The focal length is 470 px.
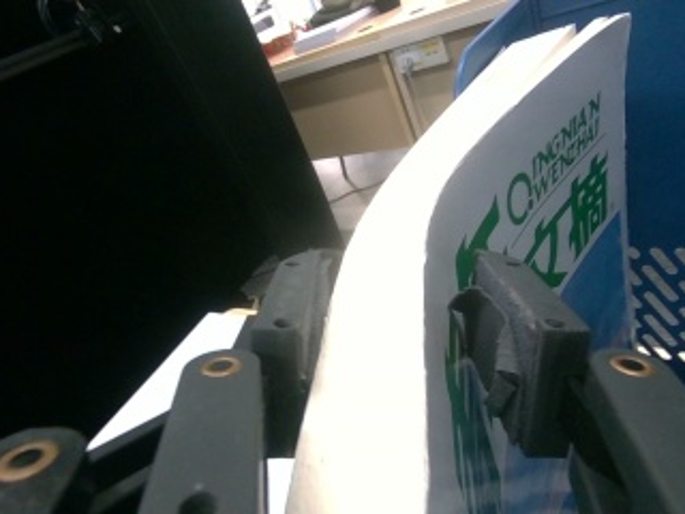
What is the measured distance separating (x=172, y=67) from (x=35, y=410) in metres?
0.964

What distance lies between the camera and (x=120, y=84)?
50.77 inches

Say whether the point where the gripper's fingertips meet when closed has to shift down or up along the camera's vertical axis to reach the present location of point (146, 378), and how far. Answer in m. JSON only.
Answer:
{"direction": "down", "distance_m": 0.336}

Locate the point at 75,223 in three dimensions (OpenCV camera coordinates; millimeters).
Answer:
(-676, -85, 1196)

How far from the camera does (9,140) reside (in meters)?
1.088

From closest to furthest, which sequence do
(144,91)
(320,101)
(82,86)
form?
1. (82,86)
2. (144,91)
3. (320,101)

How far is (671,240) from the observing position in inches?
8.89

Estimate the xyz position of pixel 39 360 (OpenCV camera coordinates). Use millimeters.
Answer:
(-720, 247, 1119)

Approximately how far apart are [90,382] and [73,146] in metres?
0.605

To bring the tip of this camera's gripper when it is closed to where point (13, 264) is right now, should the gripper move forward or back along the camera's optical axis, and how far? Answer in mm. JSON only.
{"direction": "forward", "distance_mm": 975}

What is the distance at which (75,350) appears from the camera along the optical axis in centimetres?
118.3

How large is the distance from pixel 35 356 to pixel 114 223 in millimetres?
379

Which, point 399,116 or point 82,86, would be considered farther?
point 399,116

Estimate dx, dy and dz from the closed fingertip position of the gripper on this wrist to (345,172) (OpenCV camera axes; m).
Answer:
(0.008, -0.458, 2.377)

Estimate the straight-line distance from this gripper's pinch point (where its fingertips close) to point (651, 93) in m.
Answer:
0.160

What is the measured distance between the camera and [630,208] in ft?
0.740

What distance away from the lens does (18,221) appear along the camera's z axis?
1.096 metres

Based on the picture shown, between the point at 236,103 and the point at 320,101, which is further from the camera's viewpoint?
the point at 320,101

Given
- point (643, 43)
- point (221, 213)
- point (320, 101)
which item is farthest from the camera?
point (320, 101)

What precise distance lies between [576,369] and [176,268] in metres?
1.452

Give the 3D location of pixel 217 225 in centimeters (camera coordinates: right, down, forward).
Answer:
(-40.9, -10.2, 153.9)

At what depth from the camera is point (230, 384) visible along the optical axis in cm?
6.5

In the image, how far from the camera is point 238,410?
6.1cm

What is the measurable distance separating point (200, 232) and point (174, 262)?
132 mm

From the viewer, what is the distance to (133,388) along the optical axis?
129.6cm

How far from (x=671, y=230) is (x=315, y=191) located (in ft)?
4.305

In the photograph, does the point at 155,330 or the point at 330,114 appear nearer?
the point at 155,330
